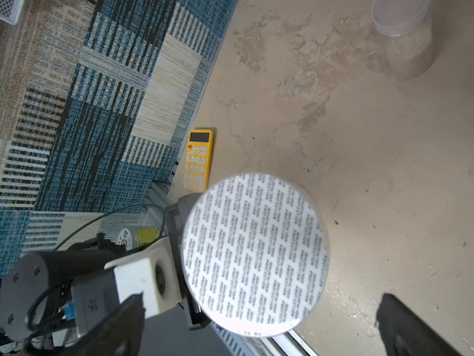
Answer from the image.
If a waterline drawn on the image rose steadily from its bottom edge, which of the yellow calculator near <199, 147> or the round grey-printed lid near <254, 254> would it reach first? The round grey-printed lid
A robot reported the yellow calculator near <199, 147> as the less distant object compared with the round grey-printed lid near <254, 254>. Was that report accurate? No
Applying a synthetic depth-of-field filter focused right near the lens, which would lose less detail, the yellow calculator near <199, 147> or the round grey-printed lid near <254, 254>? The round grey-printed lid
